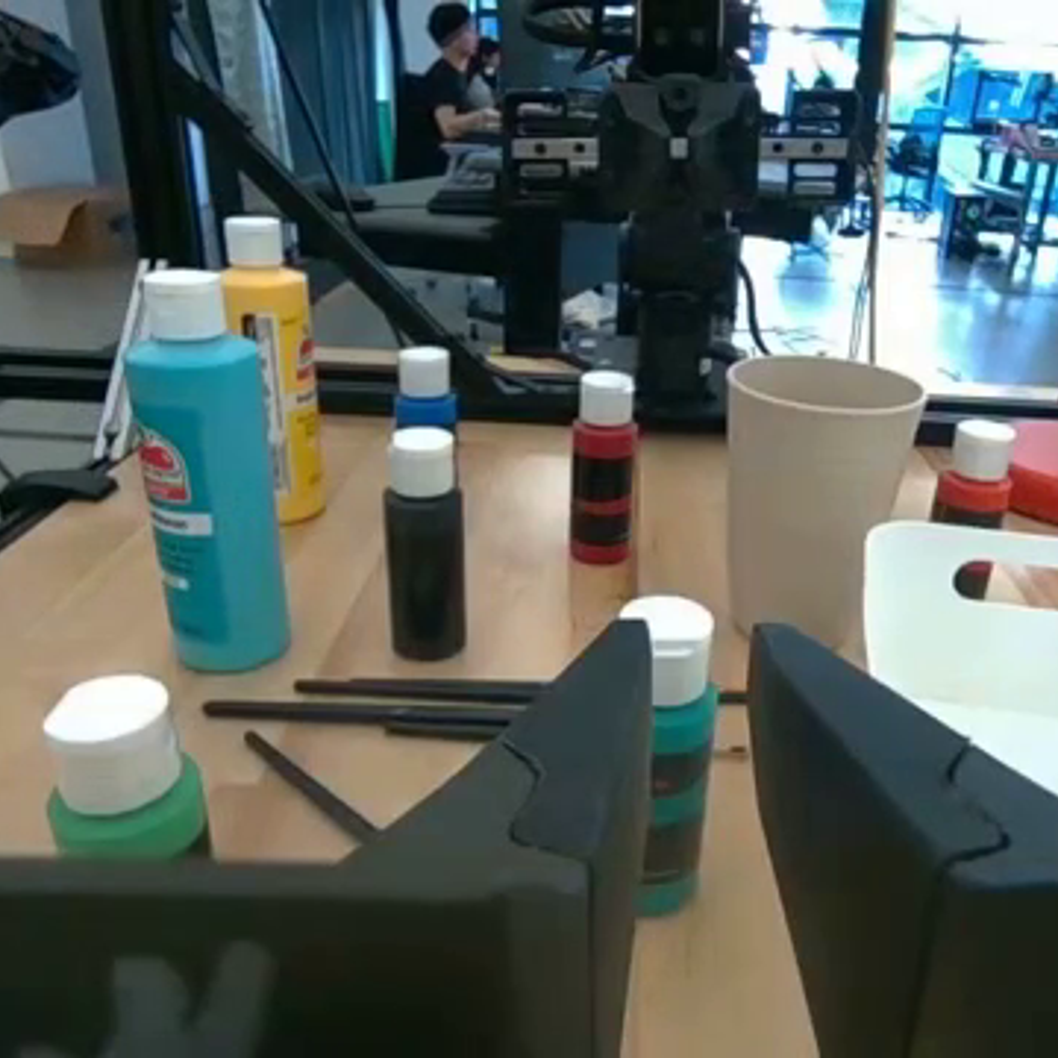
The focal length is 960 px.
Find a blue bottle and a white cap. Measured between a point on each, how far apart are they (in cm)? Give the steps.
Blue bottle: pixel (198, 407), depth ≈ 35.1 cm
White cap: pixel (680, 621), depth ≈ 27.1 cm
Offset across the image ≈ 18.8 cm
Depth offset = 35.1 − 27.1 = 8.0 cm
Straight-line distance = √(offset across the image² + depth offset²) = √(18.8² + 8.0²) = 20.4 cm
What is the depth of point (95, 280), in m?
4.83
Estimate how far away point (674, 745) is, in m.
0.28
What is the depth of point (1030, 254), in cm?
533.7
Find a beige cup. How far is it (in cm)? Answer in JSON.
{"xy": [824, 412], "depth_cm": 40.2}
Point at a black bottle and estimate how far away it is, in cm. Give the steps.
Location: (418, 498)
Edge pixels: (421, 427), (427, 659)
Apparent size = √((427 − 421)² + (659 − 427)²) = 232 px
Physical size ≈ 10.2 cm
Distance from the camera = focal length × physical size / apparent size = 960 × 10.2 / 232 = 42.2 cm
